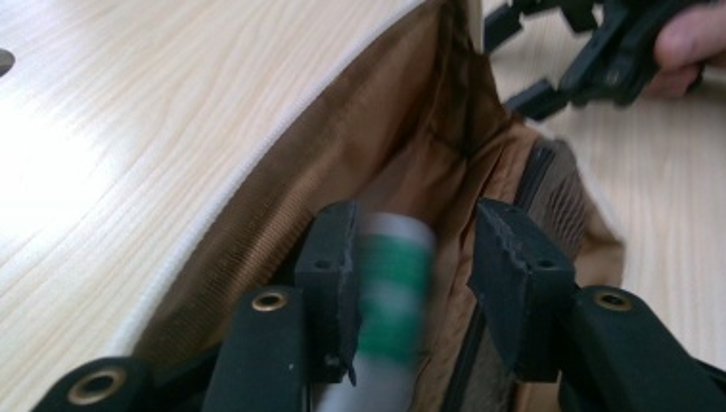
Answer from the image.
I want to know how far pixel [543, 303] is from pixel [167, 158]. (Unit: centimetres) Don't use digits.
Twenty-three centimetres.

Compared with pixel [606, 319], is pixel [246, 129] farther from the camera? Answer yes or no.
Yes.

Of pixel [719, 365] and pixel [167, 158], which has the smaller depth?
Pixel [719, 365].

